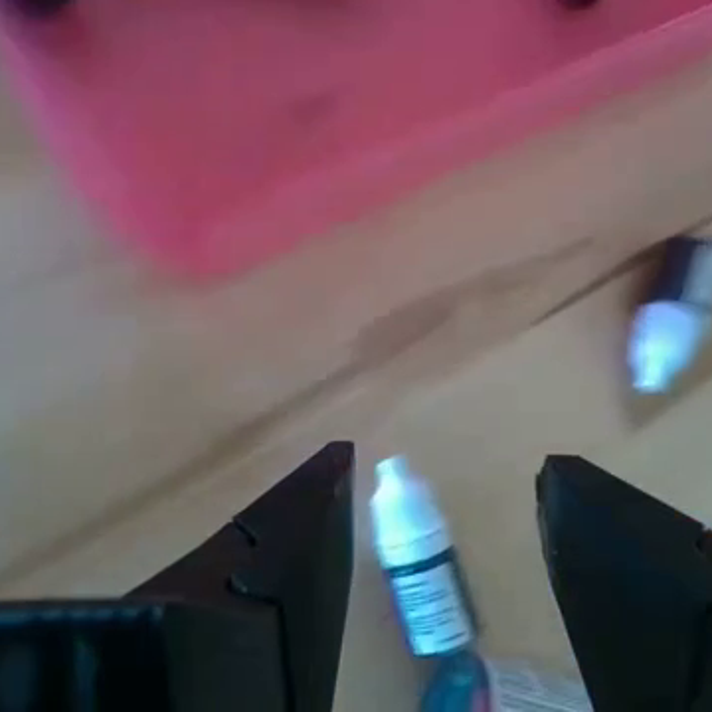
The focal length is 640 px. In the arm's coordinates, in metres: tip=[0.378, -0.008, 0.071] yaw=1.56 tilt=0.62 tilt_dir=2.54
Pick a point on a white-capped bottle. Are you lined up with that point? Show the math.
White-capped bottle: pixel (420, 564)
Where the gripper would land, going straight down: (344, 472)
Error right in the image ~ 0.014 m
Error up in the image ~ -0.022 m
Image right, in the arm's axes = (cos(yaw), sin(yaw)) = (cos(1.56), sin(1.56)) = (0.011, 1.000)
Image up, in the arm's axes = (-sin(yaw), cos(yaw)) = (-1.000, 0.011)
Move = error right * image right + error up * image up = 0.014 * (0.011, 1.000) + (-0.022) * (-1.000, 0.011) = (0.022, 0.014) m
New position = tip + move = (0.378, -0.008) + (0.022, 0.014) = (0.400, 0.006) m
Length of the move = sqrt(0.022**2 + 0.014**2) = 0.026 m
Lined up (within 0.02 m)? 0.026 >= 0.02, so no
